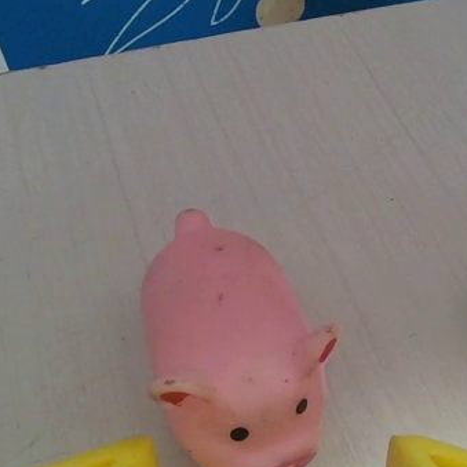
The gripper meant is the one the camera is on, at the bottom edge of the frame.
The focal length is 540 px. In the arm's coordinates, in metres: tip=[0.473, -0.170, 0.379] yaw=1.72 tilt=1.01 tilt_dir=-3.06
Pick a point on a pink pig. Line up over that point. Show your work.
Pink pig: at (237, 356)
Spot straight below the gripper: (273, 464)
Offset right in the image ≈ -0.007 m
Offset up in the image ≈ 0.012 m
Image right, in the arm's axes = (cos(yaw), sin(yaw)) = (cos(1.72), sin(1.72)) = (-0.149, 0.989)
Image up, in the arm's axes = (-sin(yaw), cos(yaw)) = (-0.989, -0.149)
Move = offset right * image right + offset up * image up = -0.007 * (-0.149, 0.989) + 0.012 * (-0.989, -0.149) = (-0.011, -0.009) m
Goal = tip + move = (0.473, -0.170) + (-0.011, -0.009) = (0.462, -0.179) m
Length of the move = sqrt((-0.011)^2 + (-0.009)^2) = 0.014 m
Lined up before moving (within 0.02 m)? 0.014 < 0.02, so yes
